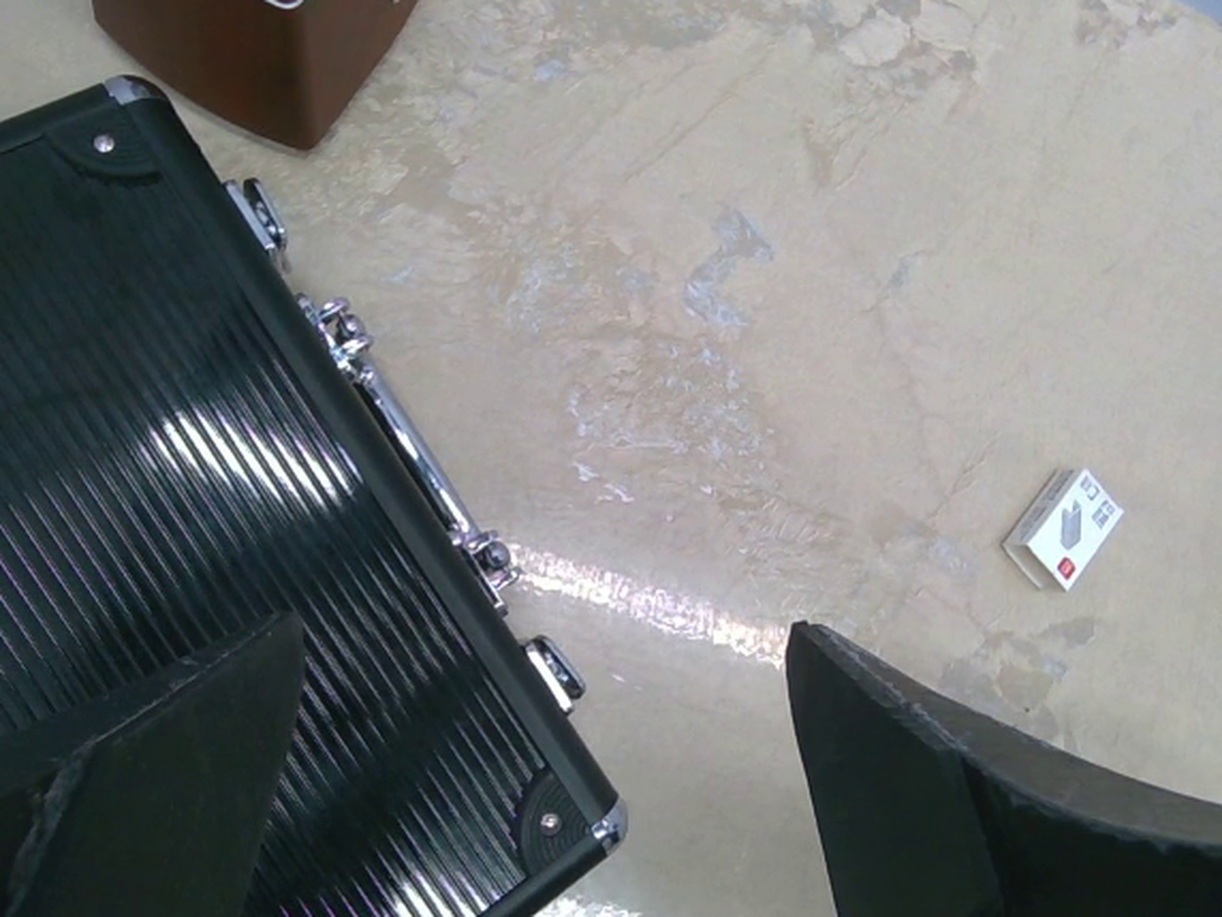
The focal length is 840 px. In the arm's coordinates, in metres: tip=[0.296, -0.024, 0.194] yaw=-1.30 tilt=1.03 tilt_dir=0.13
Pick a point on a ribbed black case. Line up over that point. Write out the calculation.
Ribbed black case: pixel (142, 467)
Going straight down, the gripper lands at: (472, 641)
Error right in the picture ≈ -0.099 m
Error up in the picture ≈ 0.050 m
Picture right, in the arm's axes = (cos(yaw), sin(yaw)) = (cos(-1.30), sin(-1.30)) = (0.267, -0.964)
Picture up, in the arm's axes = (-sin(yaw), cos(yaw)) = (0.964, 0.267)
Move = error right × picture right + error up × picture up = -0.099 × (0.267, -0.964) + 0.050 × (0.964, 0.267) = (0.022, 0.109) m
New position = tip + move = (0.296, -0.024) + (0.022, 0.109) = (0.318, 0.085) m
Length of the move = √(0.022² + 0.109²) = 0.111 m
Lined up to begin with (within 0.02 m)? 0.111 ≥ 0.02, so no
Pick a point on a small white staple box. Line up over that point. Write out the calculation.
Small white staple box: pixel (1073, 516)
Going straight down, the gripper lands at: (472, 641)
Error right in the picture ≈ 0.281 m
Error up in the picture ≈ 0.058 m
Picture right, in the arm's axes = (cos(yaw), sin(yaw)) = (cos(-1.30), sin(-1.30)) = (0.267, -0.964)
Picture up, in the arm's axes = (-sin(yaw), cos(yaw)) = (0.964, 0.267)
Move = error right × picture right + error up × picture up = 0.281 × (0.267, -0.964) + 0.058 × (0.964, 0.267) = (0.131, -0.255) m
New position = tip + move = (0.296, -0.024) + (0.131, -0.255) = (0.427, -0.279) m
Length of the move = √(0.131² + (-0.255)²) = 0.287 m
Lined up to begin with (within 0.02 m)? 0.287 ≥ 0.02, so no
